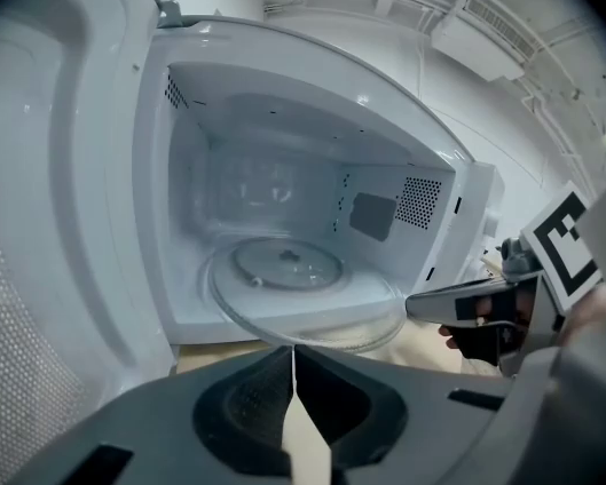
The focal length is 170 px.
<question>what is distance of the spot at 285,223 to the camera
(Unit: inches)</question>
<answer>approximately 15in</answer>
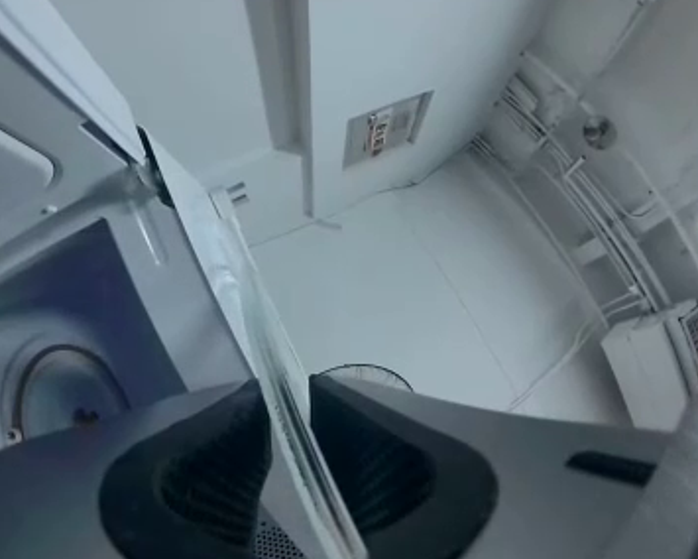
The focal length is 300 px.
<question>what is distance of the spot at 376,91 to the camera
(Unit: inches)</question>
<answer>approximately 46in</answer>
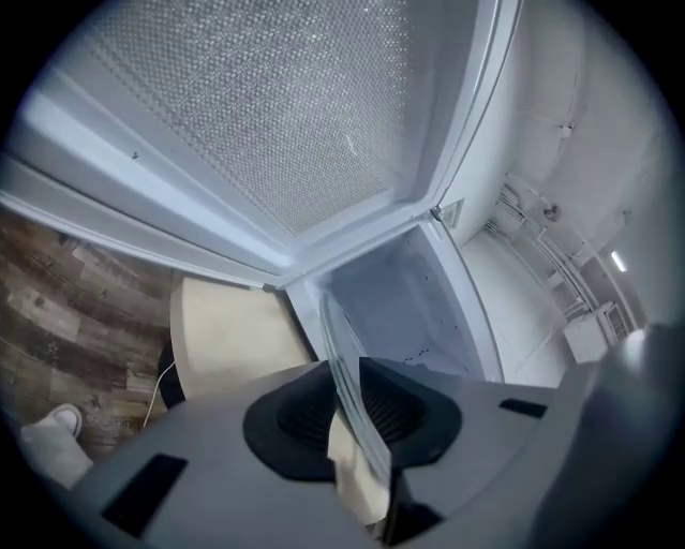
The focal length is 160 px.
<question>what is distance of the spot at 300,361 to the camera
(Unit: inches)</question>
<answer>approximately 8in</answer>
